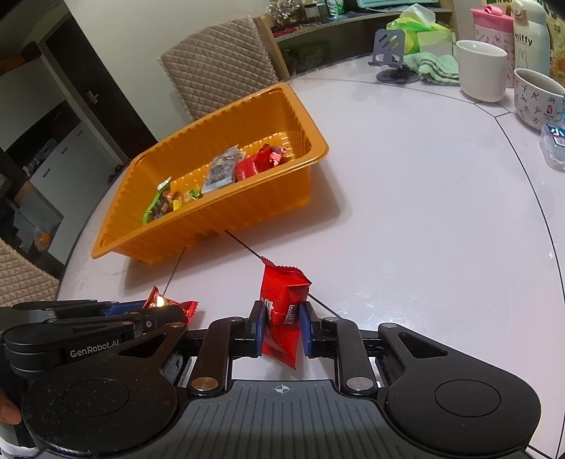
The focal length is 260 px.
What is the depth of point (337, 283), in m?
0.20
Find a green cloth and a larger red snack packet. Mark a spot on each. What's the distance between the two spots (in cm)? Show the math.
Green cloth: at (429, 65), depth ≈ 31.6 cm
Larger red snack packet: at (283, 304), depth ≈ 14.0 cm
Difference in the image plane ≈ 41.4 cm
Depth difference = 31.6 − 14.0 = 17.6 cm
Straight-line distance = √(difference in the image plane² + depth difference²) = √(41.4² + 17.6²) = 45.0 cm
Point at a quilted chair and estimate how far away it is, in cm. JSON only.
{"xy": [219, 60], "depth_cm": 89.5}
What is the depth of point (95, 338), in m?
0.11
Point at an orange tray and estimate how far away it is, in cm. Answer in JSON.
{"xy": [117, 244], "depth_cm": 23.5}
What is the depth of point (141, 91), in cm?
107.7
